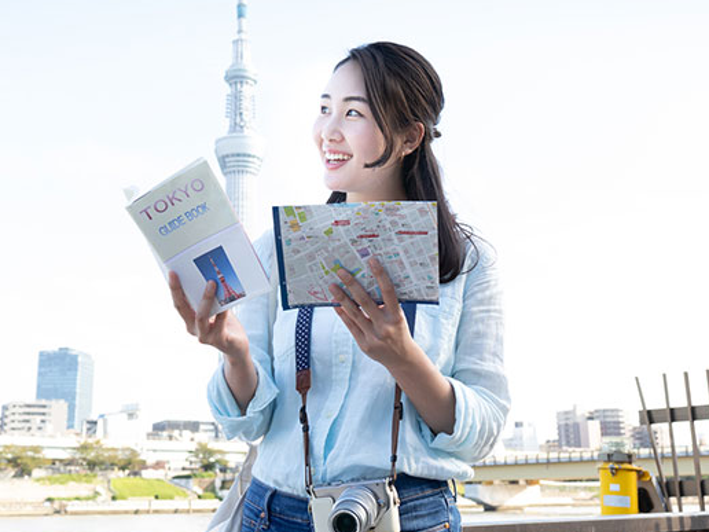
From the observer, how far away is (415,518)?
4.43ft

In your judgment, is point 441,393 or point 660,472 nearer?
point 441,393

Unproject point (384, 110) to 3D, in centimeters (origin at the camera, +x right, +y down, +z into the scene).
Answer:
(5, -28, 159)

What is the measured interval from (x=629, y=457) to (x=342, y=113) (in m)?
4.16

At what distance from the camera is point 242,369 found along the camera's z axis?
4.65 ft

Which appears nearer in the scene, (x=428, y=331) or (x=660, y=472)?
(x=428, y=331)

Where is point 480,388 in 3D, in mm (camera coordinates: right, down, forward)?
(202, 197, 1435)

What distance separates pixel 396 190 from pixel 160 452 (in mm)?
57860

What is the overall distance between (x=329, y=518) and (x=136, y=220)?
517 mm

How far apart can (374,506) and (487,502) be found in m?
29.8

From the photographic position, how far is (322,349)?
1.47m

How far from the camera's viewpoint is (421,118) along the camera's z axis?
164 centimetres

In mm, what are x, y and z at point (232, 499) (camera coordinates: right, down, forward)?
(-207, 398, 1496)

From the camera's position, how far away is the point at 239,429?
1484mm

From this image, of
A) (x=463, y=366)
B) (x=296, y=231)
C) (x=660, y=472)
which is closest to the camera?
(x=296, y=231)

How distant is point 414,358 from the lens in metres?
1.29

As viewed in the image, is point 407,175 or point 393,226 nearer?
point 393,226

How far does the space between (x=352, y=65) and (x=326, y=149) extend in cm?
16

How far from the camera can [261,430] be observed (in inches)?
59.3

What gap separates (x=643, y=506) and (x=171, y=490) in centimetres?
4365

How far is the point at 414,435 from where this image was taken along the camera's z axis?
4.54 ft

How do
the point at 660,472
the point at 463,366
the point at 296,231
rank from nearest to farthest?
the point at 296,231 < the point at 463,366 < the point at 660,472

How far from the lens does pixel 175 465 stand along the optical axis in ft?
180
